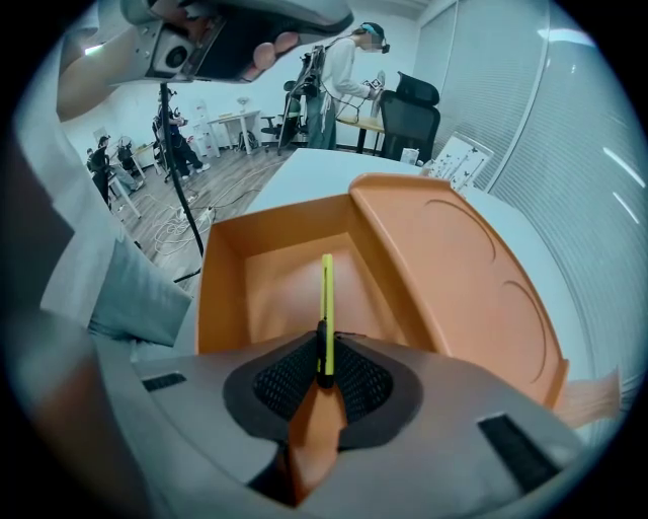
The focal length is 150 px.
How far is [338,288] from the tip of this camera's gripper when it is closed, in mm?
50

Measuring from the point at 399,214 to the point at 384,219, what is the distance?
18 mm

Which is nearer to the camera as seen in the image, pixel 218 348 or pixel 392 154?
pixel 218 348

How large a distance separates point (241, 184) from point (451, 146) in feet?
7.123

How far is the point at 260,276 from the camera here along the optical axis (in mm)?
150

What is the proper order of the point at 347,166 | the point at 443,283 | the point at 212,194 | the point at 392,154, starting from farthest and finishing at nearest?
the point at 212,194, the point at 392,154, the point at 347,166, the point at 443,283

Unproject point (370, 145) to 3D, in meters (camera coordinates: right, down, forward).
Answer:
(0.881, -2.159, 2.524)

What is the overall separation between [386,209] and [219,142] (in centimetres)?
451.6

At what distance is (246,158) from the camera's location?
237.7 cm

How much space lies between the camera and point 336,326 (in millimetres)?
125

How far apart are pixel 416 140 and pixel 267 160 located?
2337mm

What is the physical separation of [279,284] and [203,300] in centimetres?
7.5

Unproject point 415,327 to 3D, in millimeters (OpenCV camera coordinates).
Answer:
(58, 45, 83)

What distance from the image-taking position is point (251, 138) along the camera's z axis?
2547mm

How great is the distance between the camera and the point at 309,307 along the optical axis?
0.135m

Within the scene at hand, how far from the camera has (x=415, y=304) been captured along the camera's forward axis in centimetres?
7.8

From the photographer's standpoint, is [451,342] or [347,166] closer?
[451,342]

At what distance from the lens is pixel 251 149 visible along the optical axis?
267.7 centimetres

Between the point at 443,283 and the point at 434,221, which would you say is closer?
the point at 443,283

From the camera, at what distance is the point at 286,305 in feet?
0.442

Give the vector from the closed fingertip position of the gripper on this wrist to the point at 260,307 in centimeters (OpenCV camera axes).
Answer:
(-5.3, -0.5, 2.5)

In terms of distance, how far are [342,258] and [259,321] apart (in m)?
0.105

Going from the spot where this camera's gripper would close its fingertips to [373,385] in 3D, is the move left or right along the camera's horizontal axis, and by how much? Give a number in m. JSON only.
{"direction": "right", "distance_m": 0.030}

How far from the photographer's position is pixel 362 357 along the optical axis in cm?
6.7

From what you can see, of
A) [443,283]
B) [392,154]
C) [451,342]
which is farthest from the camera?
[392,154]

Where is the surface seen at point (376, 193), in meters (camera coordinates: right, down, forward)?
(0.047, -0.058, 0.131)

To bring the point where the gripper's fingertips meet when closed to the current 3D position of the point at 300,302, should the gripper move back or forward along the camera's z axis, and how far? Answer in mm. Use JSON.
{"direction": "forward", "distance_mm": 31}
